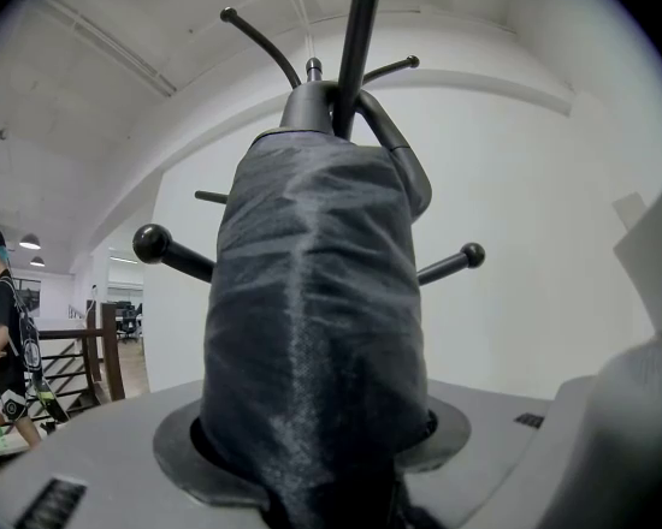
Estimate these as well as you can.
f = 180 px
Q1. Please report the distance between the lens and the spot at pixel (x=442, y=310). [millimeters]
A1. 422 millimeters

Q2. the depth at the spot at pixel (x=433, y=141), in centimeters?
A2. 50 centimeters

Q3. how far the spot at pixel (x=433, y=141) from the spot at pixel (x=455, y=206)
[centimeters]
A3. 24 centimeters

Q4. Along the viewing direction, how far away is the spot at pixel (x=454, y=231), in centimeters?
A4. 45 centimeters

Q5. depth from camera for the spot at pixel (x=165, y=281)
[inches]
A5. 27 inches

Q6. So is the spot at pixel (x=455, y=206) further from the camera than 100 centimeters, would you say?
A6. no

